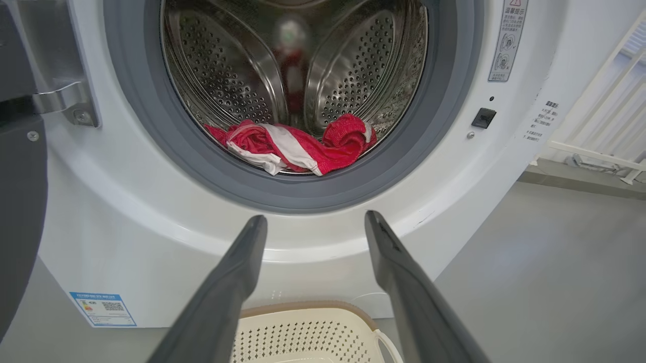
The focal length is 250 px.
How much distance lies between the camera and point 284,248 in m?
0.343

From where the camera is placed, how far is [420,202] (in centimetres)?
33.5

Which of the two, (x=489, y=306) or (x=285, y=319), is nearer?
(x=285, y=319)

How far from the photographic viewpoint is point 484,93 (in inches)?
10.05

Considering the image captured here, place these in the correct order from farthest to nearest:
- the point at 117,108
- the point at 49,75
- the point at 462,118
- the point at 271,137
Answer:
the point at 271,137 → the point at 462,118 → the point at 117,108 → the point at 49,75

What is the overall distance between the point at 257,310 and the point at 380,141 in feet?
0.981

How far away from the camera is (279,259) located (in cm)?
33.8

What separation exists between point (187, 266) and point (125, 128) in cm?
18.8

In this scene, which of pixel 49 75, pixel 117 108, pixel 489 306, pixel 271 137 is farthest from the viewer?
pixel 489 306

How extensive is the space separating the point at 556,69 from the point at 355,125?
21.9cm

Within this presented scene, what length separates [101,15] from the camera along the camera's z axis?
16.0 centimetres

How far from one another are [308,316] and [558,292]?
792 millimetres

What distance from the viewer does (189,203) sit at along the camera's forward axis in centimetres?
27.4

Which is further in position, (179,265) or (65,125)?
(179,265)

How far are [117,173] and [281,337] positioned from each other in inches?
13.66

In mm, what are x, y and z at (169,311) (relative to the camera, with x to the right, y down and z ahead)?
(-232, 205, 369)

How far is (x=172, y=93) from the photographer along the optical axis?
223 millimetres

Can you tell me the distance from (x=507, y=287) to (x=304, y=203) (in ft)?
2.340

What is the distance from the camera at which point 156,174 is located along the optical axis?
24.5 centimetres

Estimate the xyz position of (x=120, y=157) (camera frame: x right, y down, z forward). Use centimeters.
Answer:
(-18.9, -1.9, 22.6)

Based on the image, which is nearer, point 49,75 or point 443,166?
point 49,75

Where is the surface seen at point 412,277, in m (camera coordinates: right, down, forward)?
(0.027, 0.030, 0.072)

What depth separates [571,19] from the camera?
0.675ft
